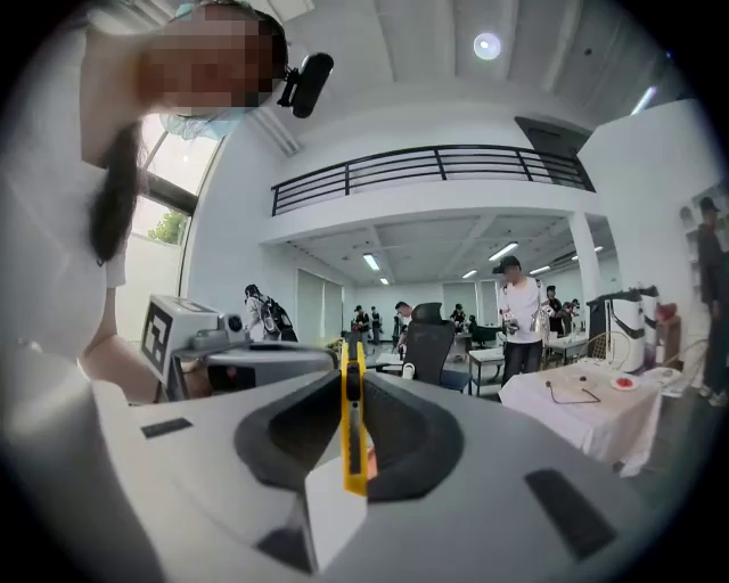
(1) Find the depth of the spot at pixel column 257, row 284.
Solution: Roughly 285cm
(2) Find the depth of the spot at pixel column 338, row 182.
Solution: Roughly 268cm
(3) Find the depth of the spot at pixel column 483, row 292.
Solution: Roughly 500cm
